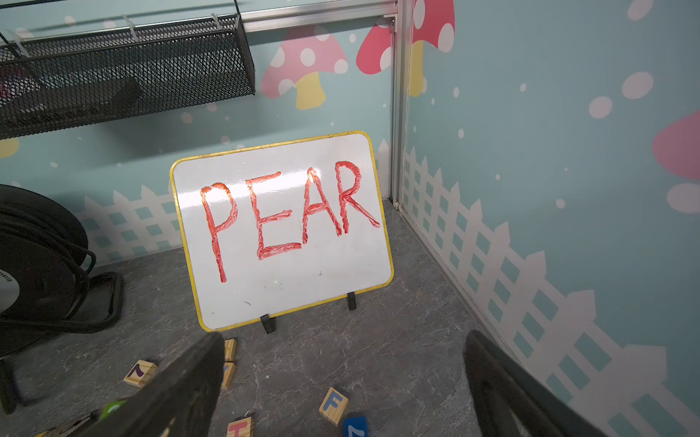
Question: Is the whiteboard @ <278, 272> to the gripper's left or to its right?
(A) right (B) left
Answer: (B)

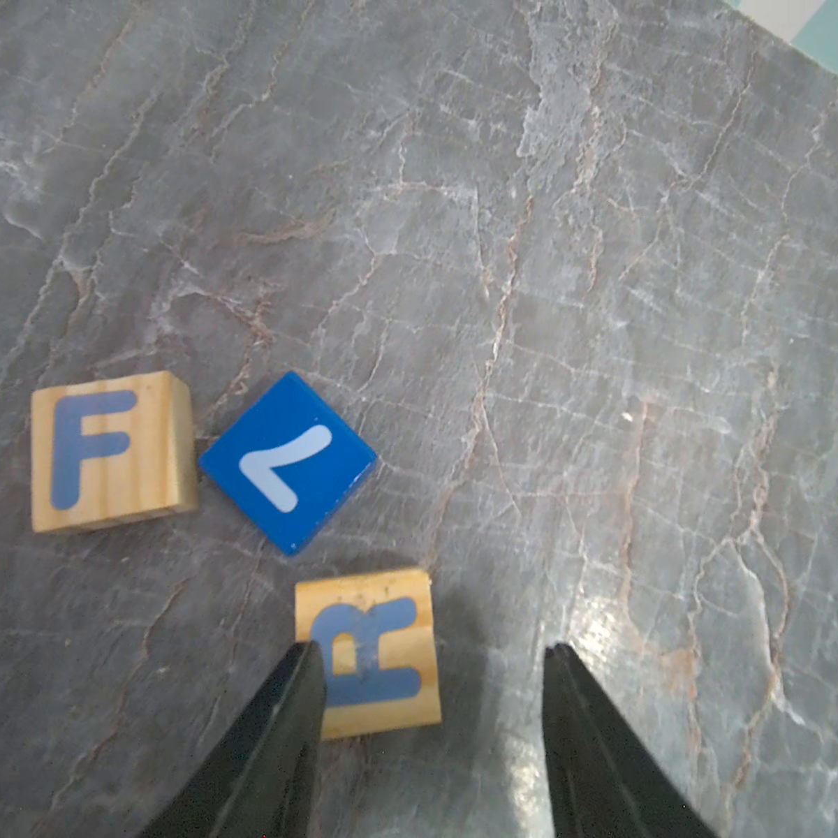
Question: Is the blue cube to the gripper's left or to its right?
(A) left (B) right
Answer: (A)

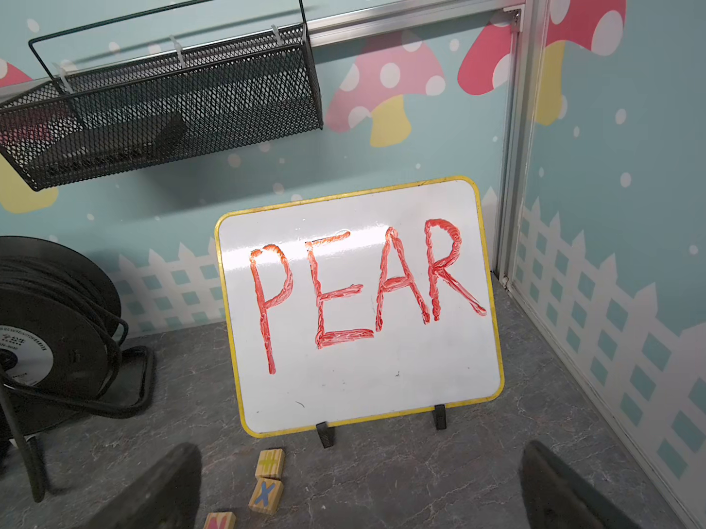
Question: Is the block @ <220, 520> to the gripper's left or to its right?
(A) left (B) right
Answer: (A)

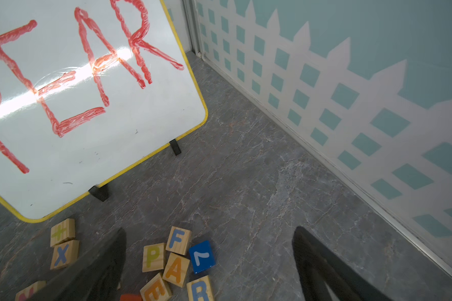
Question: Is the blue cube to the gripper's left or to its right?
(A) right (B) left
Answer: (B)

